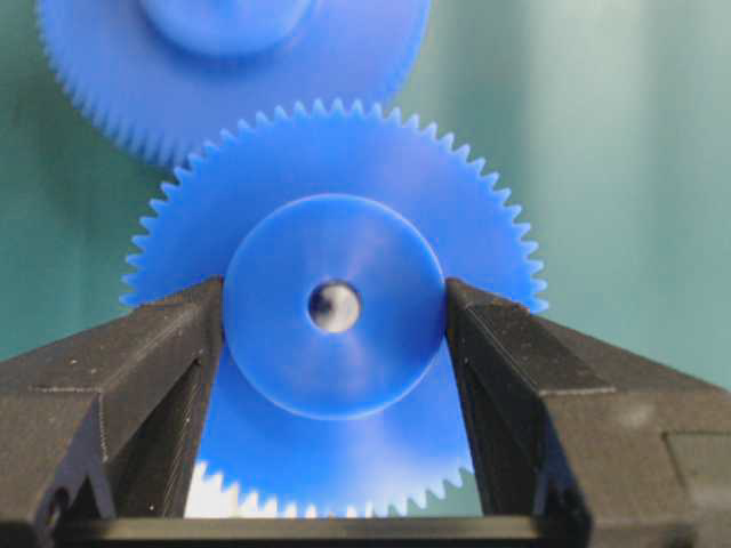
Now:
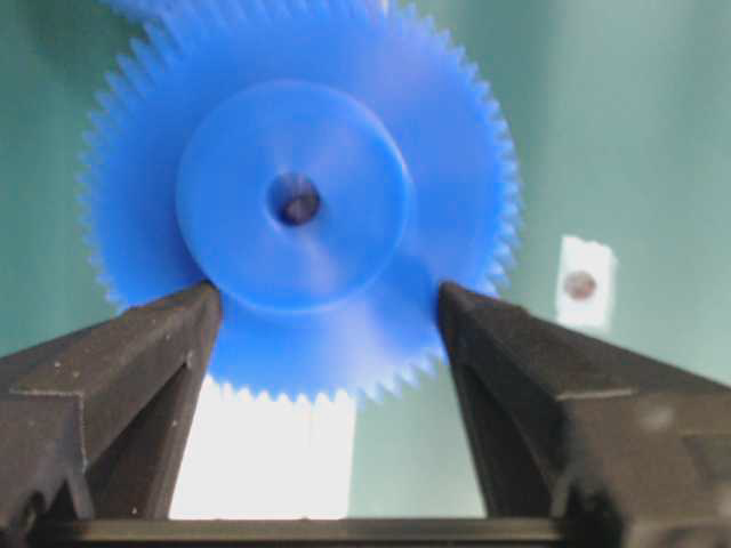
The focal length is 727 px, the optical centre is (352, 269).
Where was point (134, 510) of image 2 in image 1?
on the gripper
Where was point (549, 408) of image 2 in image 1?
on the gripper
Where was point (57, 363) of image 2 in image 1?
on the gripper
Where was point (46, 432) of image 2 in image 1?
on the gripper
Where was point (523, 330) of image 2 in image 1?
on the gripper
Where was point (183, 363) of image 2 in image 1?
on the gripper
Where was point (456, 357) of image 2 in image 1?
on the gripper
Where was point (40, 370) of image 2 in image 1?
on the gripper
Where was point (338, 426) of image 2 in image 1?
hidden
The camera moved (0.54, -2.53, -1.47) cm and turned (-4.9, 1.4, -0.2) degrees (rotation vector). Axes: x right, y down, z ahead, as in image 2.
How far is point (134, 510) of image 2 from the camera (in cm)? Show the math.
In image 1: it moves with the camera, so can't triangulate
Estimated depth ≈ 12.3 cm
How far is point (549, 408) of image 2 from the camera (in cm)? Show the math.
In image 1: it moves with the camera, so can't triangulate
Estimated depth ≈ 10.1 cm
